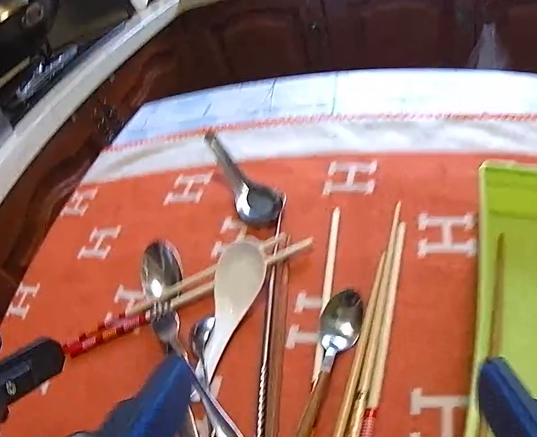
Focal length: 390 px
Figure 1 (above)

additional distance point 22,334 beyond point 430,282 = 8.5cm
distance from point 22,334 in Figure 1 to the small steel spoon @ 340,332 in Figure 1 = 33.1cm
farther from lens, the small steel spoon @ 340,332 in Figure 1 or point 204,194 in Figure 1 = point 204,194 in Figure 1
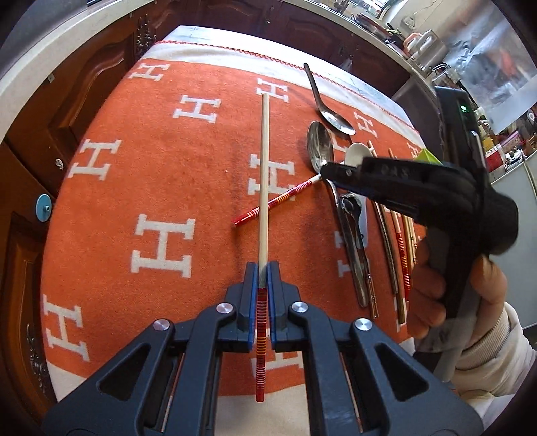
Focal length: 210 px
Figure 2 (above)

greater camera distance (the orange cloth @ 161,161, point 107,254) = the orange cloth @ 161,161
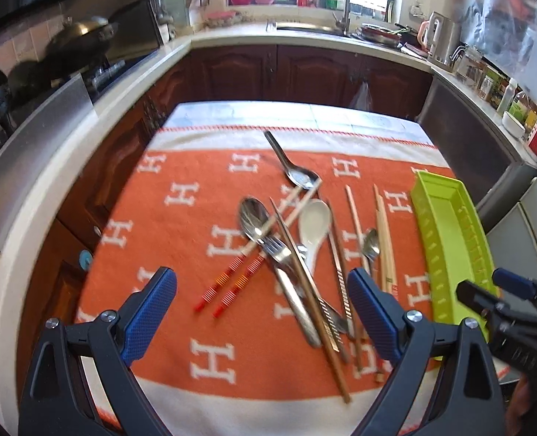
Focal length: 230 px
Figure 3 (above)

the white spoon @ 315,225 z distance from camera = 28.4cm
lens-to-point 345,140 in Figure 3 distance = 41.3cm
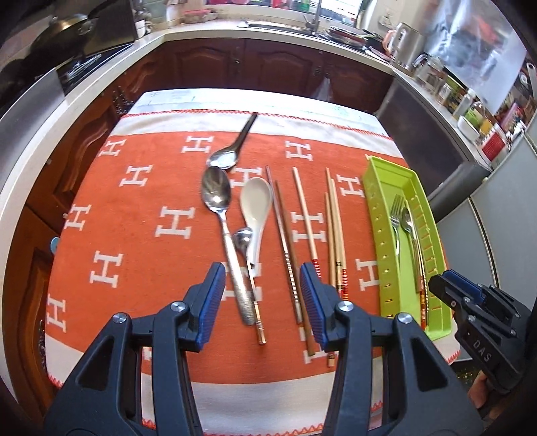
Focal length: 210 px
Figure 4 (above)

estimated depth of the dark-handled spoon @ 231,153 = 31.2cm
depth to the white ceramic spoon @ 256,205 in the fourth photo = 25.7cm
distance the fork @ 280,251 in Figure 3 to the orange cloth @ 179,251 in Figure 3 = 12.8cm
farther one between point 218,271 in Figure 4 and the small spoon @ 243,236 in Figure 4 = the small spoon @ 243,236 in Figure 4
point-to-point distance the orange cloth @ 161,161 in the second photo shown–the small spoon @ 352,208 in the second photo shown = 19.0cm
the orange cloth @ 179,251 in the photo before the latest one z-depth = 27.4cm
